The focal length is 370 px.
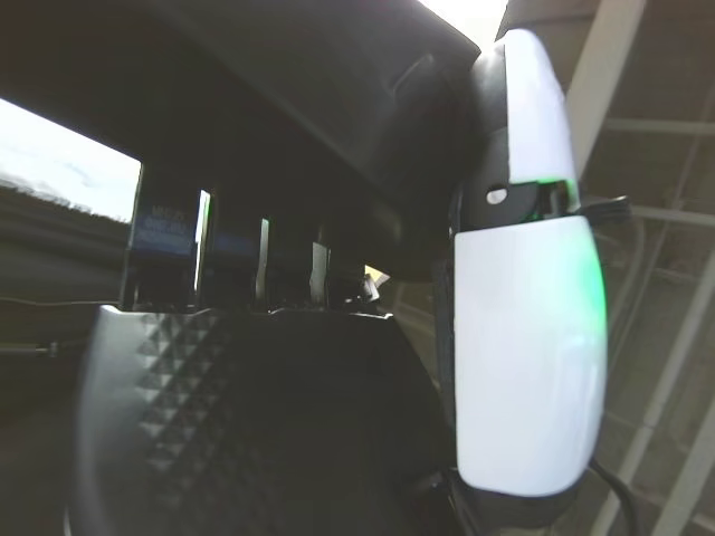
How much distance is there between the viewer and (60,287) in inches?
21.93

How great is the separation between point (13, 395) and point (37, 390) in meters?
0.025

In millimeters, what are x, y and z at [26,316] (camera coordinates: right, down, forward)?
(-468, 30, 492)

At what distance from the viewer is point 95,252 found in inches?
24.41

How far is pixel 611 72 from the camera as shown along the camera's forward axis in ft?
5.787

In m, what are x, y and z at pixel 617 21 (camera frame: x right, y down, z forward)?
(1.228, -1.352, 1.774)

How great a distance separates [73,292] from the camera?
56.7cm

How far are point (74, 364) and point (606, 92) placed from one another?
7.478 ft

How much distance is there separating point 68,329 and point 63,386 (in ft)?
0.261

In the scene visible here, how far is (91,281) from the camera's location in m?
0.596

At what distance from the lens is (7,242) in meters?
0.527

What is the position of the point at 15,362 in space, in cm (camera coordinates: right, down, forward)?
(-46.0, 8.8, 46.7)

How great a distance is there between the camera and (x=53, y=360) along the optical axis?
492 mm

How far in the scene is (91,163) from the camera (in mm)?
340

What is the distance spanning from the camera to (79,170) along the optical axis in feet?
1.106

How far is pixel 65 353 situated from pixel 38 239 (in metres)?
0.200
